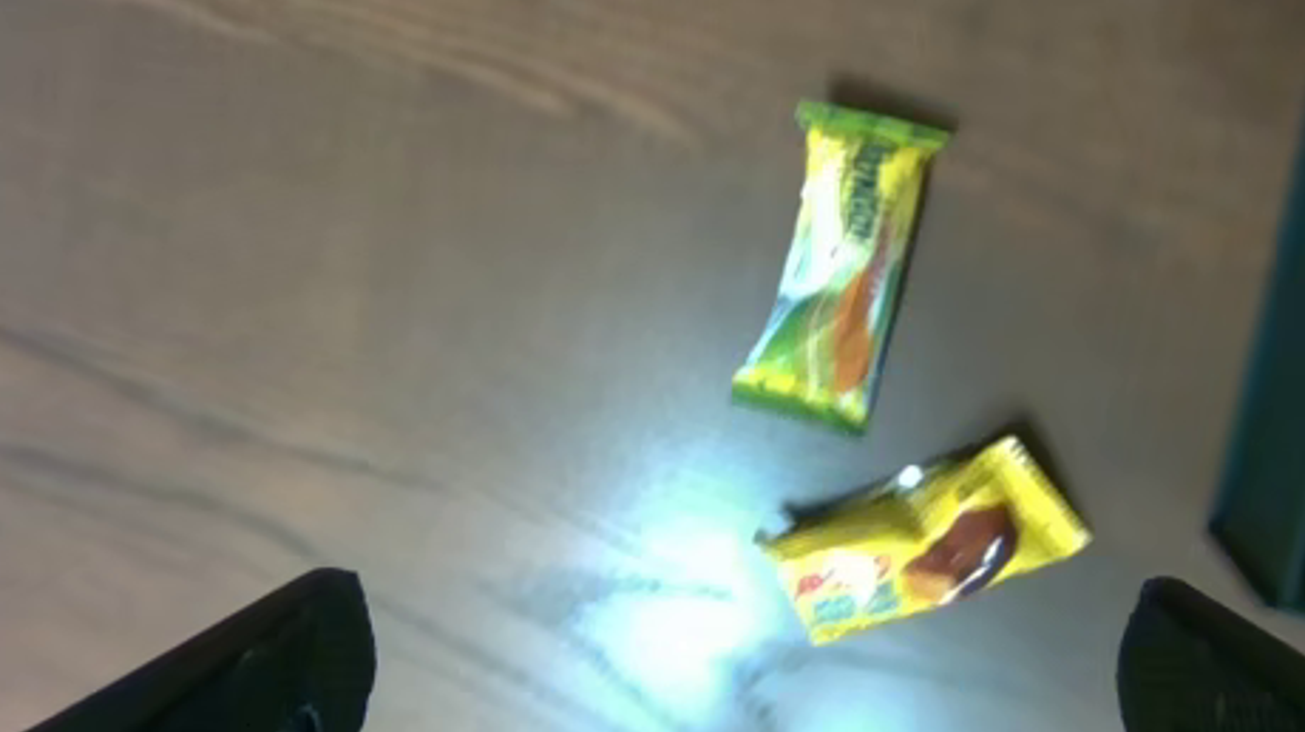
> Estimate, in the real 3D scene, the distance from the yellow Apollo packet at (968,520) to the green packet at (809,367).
8.2 centimetres
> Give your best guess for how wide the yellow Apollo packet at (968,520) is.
5.2 centimetres
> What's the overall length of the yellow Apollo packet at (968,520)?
10.7 centimetres
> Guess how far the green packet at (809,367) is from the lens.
35.5 centimetres
